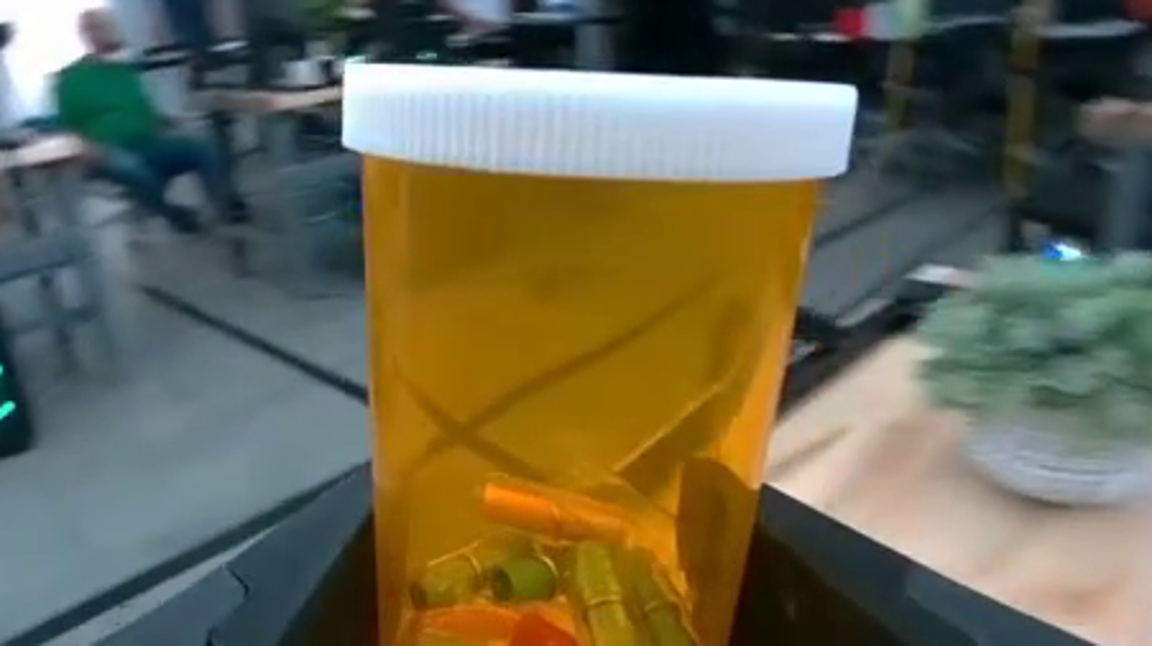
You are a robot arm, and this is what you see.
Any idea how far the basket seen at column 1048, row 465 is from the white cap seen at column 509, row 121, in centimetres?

Close to 52.4 centimetres.

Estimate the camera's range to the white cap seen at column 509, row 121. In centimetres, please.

Somewhere near 6.9 centimetres.

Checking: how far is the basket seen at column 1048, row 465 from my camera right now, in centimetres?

Close to 47.0 centimetres.

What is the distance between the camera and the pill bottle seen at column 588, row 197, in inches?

Close to 2.8 inches.

